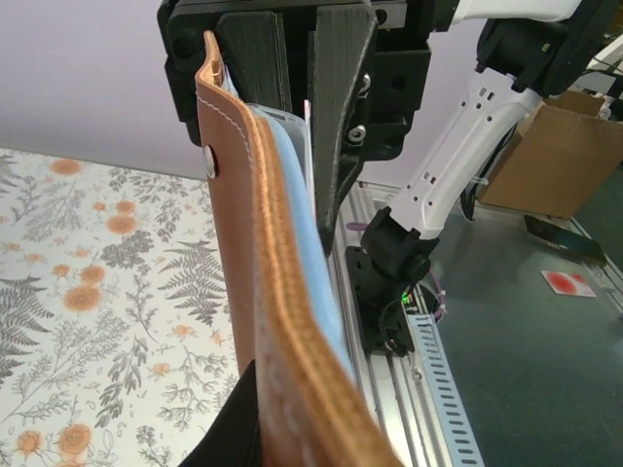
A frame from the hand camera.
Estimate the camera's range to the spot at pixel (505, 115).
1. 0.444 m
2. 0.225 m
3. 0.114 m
1

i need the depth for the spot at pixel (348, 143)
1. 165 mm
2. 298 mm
1

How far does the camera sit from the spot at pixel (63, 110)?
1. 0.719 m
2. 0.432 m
1

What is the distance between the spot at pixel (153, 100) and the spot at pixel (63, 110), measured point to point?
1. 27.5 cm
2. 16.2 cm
2

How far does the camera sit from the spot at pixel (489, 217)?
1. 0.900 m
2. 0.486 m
1

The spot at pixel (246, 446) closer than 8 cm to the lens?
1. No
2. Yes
2

